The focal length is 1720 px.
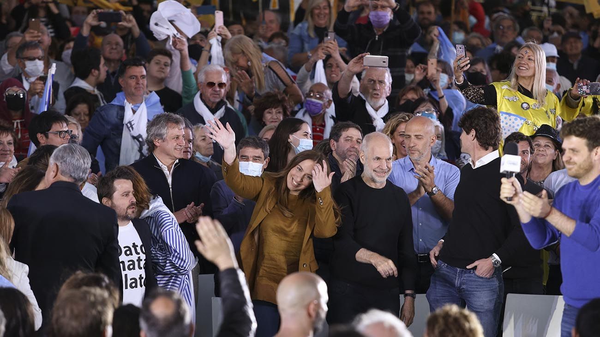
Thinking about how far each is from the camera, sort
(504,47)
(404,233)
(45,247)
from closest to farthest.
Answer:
1. (45,247)
2. (404,233)
3. (504,47)

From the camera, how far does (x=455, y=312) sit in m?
6.68

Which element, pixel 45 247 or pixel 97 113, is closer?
pixel 45 247

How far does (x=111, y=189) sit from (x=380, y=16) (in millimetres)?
6524

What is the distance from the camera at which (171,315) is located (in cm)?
655

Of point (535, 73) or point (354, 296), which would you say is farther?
point (535, 73)

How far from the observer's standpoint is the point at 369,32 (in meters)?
17.1

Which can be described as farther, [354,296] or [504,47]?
[504,47]

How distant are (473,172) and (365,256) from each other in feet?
2.83

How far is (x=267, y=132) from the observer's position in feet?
45.8

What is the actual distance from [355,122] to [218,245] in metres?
8.77

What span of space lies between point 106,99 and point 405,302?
6.46 meters

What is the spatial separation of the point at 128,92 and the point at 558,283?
4247mm

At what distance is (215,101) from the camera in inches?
599

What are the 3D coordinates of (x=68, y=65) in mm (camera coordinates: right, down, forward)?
(-2513, -1118, 18609)

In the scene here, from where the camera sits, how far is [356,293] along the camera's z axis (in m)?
11.1

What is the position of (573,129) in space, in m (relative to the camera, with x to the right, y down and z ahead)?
(1.38, -0.20, 8.67)

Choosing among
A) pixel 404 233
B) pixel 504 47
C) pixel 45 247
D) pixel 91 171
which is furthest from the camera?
pixel 504 47

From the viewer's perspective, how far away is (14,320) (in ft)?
23.3

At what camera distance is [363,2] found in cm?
1684

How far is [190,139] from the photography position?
1321 cm

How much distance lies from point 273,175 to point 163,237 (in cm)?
89

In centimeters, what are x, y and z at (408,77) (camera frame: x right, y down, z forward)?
(120, -101, 1905)
